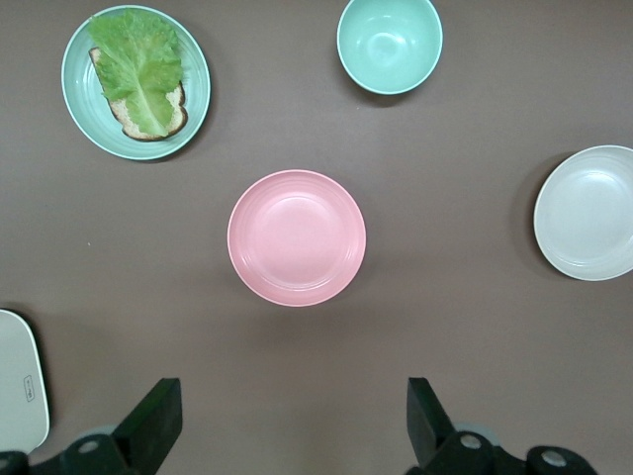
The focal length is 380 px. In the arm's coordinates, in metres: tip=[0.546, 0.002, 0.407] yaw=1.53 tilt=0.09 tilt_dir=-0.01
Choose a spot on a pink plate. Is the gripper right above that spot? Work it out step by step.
Pink plate: pixel (295, 225)
Spot straight below the gripper: (312, 234)
Error right in the picture ≈ -0.025 m
Error up in the picture ≈ 0.014 m
Picture right, in the arm's axes = (cos(yaw), sin(yaw)) = (cos(1.53), sin(1.53)) = (0.041, 0.999)
Picture up, in the arm's axes = (-sin(yaw), cos(yaw)) = (-0.999, 0.041)
Move = error right * picture right + error up * picture up = -0.025 * (0.041, 0.999) + 0.014 * (-0.999, 0.041) = (-0.015, -0.024) m
New position = tip + move = (0.546, 0.002) + (-0.015, -0.024) = (0.531, -0.022) m
Length of the move = sqrt((-0.015)^2 + (-0.024)^2) = 0.028 m
Lined up (within 0.02 m)? 0.028 >= 0.02, so no
